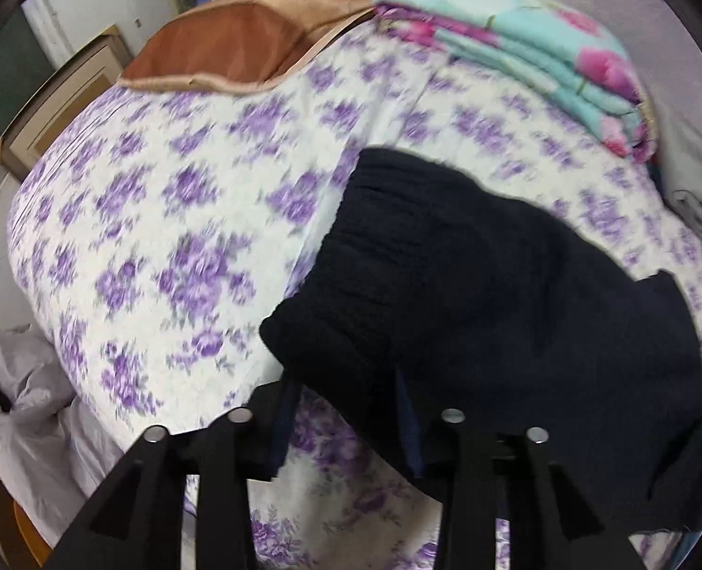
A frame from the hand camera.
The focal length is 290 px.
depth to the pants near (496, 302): 138 mm.
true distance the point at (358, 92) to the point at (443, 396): 282 mm.
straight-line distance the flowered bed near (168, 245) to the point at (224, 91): 215 mm.
